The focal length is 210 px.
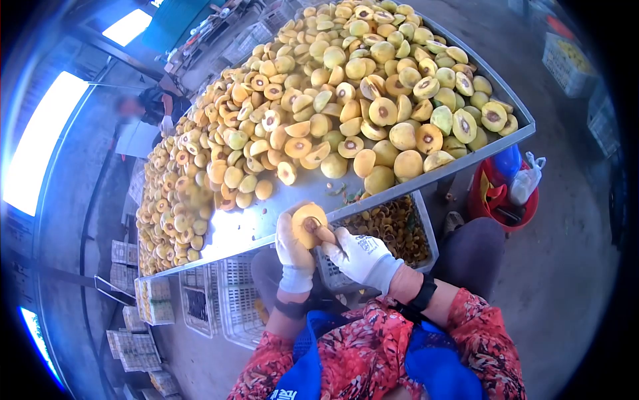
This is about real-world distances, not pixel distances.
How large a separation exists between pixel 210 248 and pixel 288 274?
54.5cm

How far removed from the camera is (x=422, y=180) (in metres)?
0.365

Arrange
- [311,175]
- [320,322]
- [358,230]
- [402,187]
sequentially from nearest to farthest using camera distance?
[320,322] < [402,187] < [311,175] < [358,230]

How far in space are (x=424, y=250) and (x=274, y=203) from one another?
0.557 m

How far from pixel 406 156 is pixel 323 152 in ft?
0.645

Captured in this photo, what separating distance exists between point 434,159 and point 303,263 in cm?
31.6

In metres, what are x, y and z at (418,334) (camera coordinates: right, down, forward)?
(0.150, 0.194, 0.216)

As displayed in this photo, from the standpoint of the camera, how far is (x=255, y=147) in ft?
1.866

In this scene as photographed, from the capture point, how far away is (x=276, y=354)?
27.6 centimetres

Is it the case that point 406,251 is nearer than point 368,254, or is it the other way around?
point 368,254

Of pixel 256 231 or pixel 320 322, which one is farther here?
pixel 256 231

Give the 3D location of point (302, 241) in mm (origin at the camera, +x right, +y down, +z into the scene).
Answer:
(-19, 75, 354)

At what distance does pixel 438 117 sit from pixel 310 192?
372mm

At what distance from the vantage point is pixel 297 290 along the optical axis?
1.082 ft

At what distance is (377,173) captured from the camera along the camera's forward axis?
0.427 metres

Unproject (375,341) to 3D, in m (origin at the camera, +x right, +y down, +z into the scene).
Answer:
(0.095, 0.219, 0.244)

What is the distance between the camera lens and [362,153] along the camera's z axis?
438 mm

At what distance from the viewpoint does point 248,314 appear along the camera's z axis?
0.891m

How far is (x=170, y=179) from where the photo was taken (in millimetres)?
882

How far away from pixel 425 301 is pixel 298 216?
10.22 inches

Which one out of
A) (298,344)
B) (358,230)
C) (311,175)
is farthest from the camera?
(358,230)

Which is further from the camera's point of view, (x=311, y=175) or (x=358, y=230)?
(x=358, y=230)

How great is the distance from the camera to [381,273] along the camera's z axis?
293 millimetres
